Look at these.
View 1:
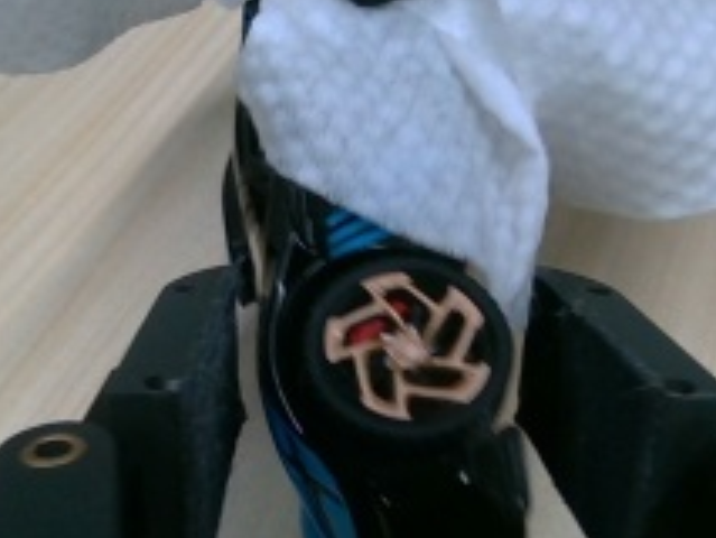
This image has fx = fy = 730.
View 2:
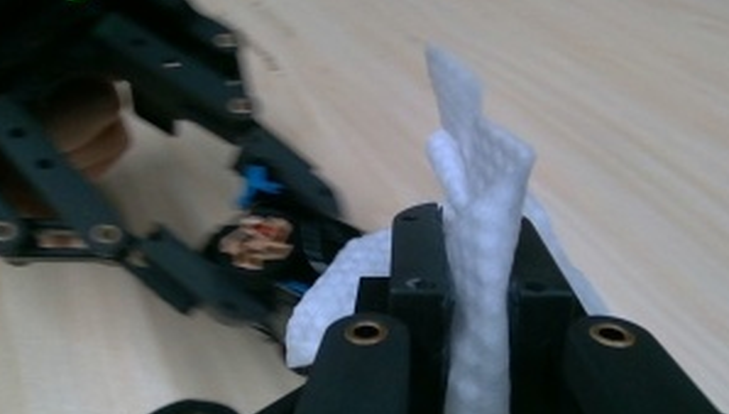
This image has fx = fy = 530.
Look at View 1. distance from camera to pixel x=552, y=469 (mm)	92
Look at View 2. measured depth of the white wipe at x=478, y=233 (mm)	89
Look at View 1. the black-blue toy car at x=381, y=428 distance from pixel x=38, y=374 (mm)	107
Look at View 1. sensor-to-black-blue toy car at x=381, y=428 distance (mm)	67
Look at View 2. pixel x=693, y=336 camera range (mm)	174
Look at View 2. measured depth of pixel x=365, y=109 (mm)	275
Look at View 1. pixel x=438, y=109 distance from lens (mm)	90
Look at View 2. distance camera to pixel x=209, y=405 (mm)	60
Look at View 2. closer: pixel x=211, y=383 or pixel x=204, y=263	pixel x=204, y=263
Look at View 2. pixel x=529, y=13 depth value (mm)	327
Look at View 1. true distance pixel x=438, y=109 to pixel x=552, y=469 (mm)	47
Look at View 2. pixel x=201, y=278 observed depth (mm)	142
